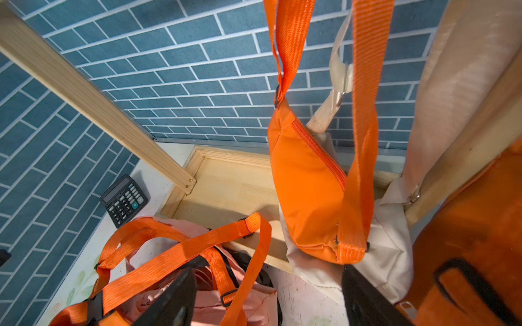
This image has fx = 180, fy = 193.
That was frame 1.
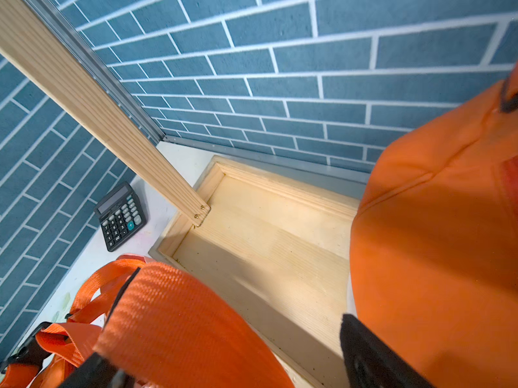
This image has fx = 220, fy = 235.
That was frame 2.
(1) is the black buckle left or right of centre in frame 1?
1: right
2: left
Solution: 2
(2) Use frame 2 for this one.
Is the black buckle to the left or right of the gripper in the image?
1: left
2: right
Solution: 1
